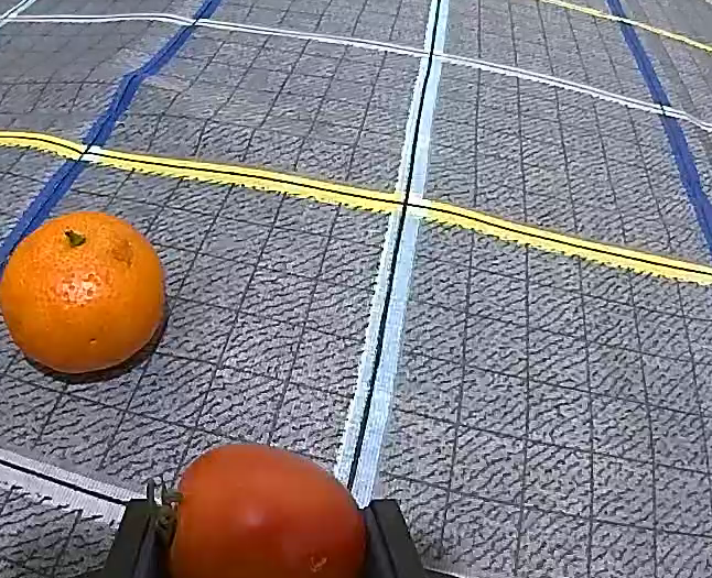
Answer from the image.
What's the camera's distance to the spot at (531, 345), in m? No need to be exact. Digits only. 0.17
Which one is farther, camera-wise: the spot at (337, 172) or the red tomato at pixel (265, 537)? spot at (337, 172)
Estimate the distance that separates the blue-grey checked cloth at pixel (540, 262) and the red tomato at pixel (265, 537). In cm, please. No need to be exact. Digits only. 12
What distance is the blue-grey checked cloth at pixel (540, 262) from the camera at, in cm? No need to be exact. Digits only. 19
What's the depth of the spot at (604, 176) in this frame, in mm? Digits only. 223
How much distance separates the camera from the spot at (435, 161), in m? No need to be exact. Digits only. 0.22
